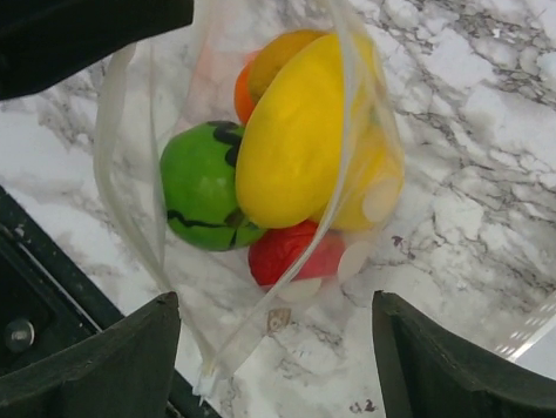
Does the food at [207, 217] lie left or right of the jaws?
I'd say left.
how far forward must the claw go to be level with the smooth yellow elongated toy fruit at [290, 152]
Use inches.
3.5 in forward.
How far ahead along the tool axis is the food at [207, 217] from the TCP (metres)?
0.102 m ahead.
